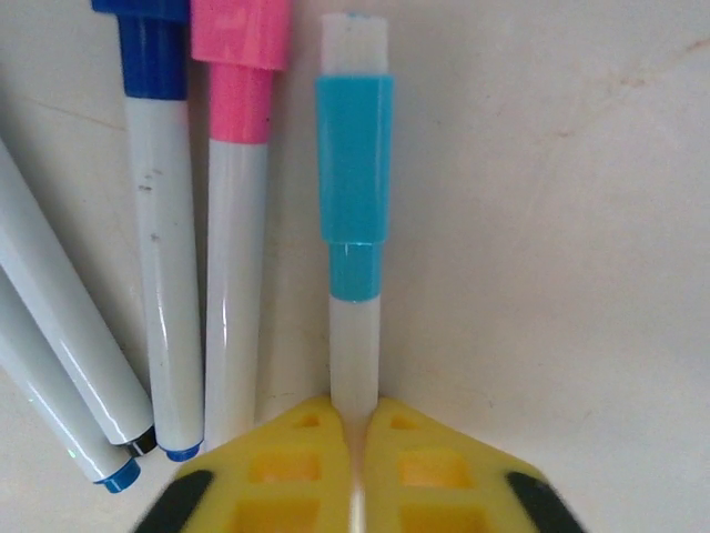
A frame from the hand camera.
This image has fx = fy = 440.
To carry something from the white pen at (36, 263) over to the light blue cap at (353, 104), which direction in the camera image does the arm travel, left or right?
right

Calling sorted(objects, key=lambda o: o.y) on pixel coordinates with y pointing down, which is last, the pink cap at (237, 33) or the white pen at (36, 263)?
the white pen

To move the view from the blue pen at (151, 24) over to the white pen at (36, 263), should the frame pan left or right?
left

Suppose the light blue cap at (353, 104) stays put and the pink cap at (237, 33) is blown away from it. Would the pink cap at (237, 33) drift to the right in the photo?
no

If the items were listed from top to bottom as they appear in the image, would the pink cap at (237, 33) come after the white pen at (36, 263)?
no

